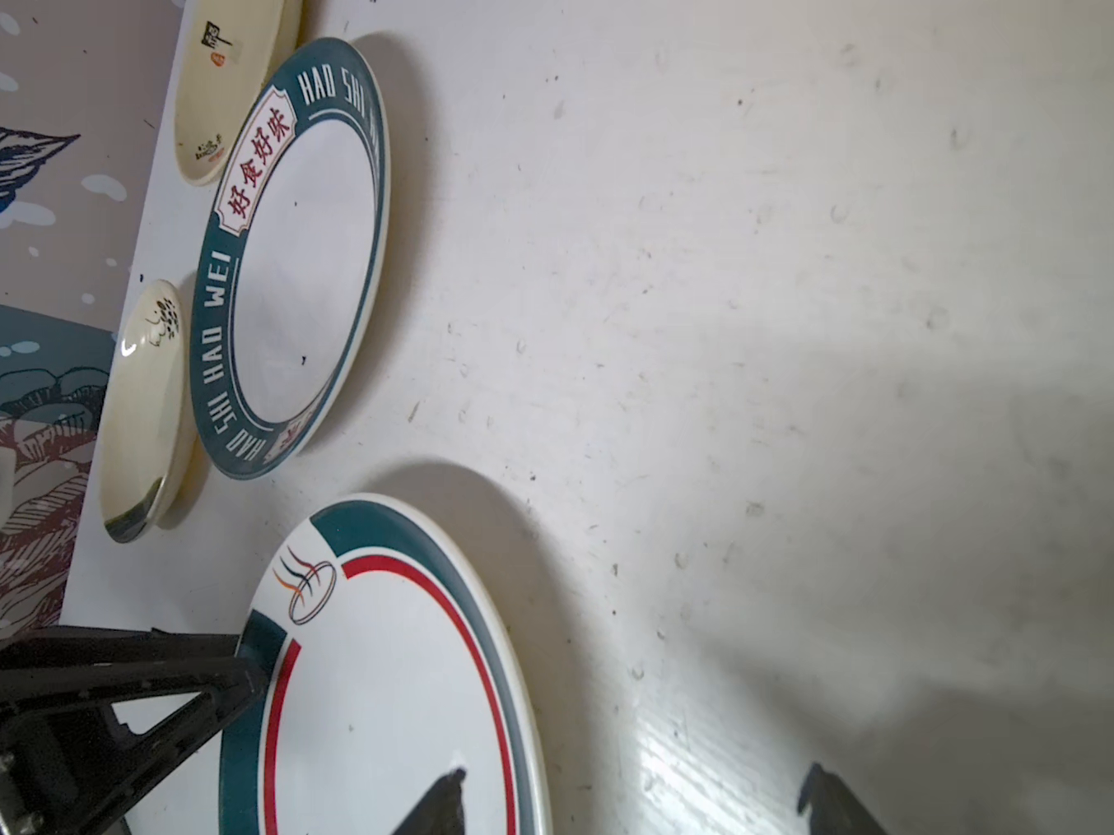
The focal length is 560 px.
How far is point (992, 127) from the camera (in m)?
0.10
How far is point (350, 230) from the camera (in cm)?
23.9
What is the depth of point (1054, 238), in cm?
9.7
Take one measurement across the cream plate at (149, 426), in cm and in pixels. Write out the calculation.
Physical span: about 14.7 cm
Edge pixels: (129, 540), (172, 285)
Apparent span = sqrt((172 - 129)^2 + (540 - 285)^2) = 259 px
